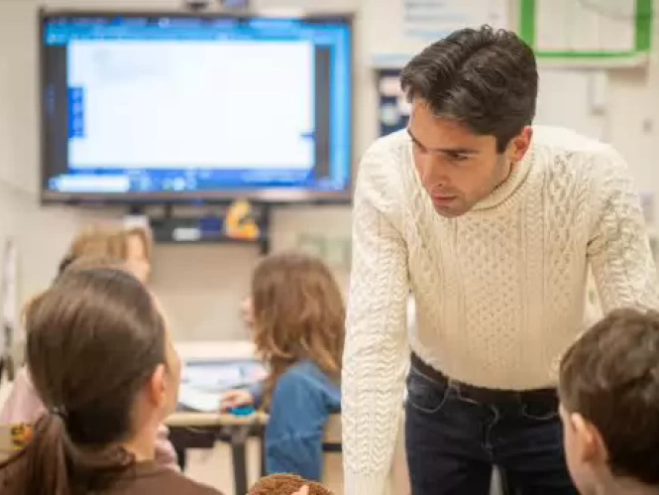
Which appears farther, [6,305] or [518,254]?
[6,305]

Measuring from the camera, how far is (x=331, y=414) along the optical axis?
2488 mm

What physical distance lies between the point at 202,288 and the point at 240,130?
0.62 metres

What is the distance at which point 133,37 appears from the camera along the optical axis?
3.70 m

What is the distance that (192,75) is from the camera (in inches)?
147

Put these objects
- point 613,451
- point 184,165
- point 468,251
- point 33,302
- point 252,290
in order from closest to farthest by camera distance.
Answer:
point 613,451 → point 468,251 → point 33,302 → point 252,290 → point 184,165

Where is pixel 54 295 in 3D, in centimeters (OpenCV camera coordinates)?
(-36, 6, 138)

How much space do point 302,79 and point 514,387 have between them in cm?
225

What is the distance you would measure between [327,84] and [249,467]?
1377mm

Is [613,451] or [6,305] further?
[6,305]

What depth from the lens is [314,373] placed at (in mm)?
2506

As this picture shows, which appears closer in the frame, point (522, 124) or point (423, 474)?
point (522, 124)

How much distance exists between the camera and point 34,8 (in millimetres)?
3788

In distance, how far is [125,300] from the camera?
1397 mm

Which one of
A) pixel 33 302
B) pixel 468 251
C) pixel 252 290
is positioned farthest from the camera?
pixel 252 290

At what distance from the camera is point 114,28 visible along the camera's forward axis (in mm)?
3686

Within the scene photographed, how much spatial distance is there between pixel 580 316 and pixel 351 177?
217 cm

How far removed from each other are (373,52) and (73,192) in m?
1.19

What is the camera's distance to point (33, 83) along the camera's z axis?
3.83m

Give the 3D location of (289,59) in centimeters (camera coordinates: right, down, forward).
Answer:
(-14, -67, 375)

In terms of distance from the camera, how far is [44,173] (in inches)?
146

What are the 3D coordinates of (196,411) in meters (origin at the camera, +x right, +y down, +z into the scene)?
(-0.34, 0.42, 2.68)

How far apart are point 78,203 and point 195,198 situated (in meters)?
0.43
